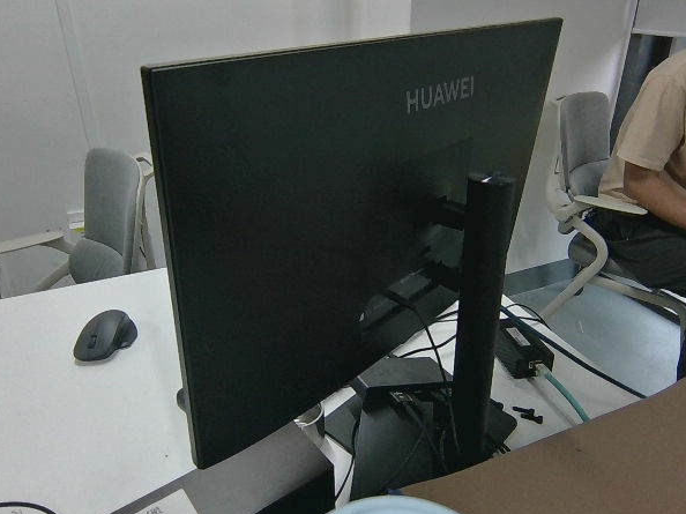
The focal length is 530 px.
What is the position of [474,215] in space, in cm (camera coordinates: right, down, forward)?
(11.5, -3.7, 46.9)

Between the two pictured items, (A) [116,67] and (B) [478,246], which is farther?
(A) [116,67]

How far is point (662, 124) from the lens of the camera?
1431 mm

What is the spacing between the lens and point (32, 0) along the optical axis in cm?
175.7

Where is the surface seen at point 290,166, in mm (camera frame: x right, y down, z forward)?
(-36, -62, 369)

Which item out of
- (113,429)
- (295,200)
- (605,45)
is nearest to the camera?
(295,200)

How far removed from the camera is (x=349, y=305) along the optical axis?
18.90 inches

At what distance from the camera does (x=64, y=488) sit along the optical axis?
584mm

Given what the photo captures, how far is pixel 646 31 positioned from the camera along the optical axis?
1.90m

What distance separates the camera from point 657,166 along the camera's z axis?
146.5cm

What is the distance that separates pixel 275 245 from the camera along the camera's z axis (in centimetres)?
38.7

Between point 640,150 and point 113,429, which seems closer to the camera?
point 113,429

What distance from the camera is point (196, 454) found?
0.42m

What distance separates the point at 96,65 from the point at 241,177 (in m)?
1.88

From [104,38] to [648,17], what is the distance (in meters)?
1.93

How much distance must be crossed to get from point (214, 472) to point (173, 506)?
1.85 inches

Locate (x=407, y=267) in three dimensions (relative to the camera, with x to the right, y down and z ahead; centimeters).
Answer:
(6.3, 1.0, 52.7)

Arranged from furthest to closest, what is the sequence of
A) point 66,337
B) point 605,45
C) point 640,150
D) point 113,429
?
1. point 605,45
2. point 640,150
3. point 66,337
4. point 113,429

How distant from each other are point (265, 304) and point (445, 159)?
0.23 m

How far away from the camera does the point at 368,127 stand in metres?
0.41

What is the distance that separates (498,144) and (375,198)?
0.705 feet

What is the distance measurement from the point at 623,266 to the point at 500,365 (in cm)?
111.3
